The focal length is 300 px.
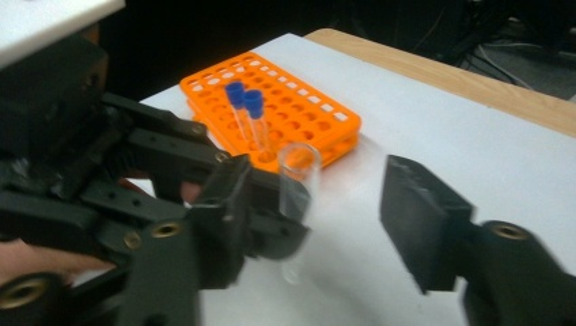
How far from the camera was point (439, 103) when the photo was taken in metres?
0.373

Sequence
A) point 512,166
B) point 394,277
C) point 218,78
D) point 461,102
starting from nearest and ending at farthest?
1. point 394,277
2. point 512,166
3. point 461,102
4. point 218,78

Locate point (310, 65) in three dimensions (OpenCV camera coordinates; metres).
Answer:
(0.038, -0.161, 0.491)

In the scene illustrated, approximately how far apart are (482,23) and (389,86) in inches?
62.30

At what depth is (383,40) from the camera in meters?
1.475

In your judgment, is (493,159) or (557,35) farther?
(557,35)

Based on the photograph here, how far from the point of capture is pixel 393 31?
1436mm

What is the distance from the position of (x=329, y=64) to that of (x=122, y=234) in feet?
1.439

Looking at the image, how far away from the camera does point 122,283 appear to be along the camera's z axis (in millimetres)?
69

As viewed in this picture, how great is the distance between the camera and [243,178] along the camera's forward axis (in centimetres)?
8.8

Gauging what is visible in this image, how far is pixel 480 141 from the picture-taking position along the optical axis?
1.046 feet

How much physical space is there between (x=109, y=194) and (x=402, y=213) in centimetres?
11.2

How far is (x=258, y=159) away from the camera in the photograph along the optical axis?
0.282 meters

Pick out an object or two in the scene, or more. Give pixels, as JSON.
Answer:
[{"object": "tube", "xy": [296, 184]}]

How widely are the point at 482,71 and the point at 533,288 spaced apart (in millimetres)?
1788

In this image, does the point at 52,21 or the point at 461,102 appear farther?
the point at 461,102

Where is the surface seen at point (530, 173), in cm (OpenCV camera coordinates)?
(23.3, 1.0, 28.1)

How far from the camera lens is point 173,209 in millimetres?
120
